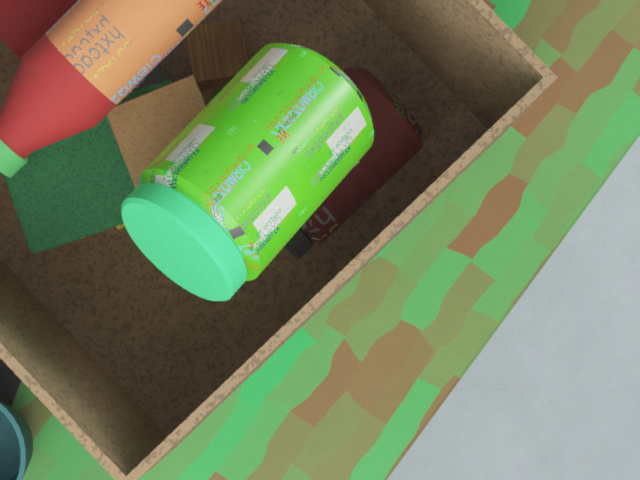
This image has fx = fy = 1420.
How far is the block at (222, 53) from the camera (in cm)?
89.7
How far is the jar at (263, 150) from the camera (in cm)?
73.9
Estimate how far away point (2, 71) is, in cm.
93.7
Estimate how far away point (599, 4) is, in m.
0.943
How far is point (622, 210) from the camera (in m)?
1.785
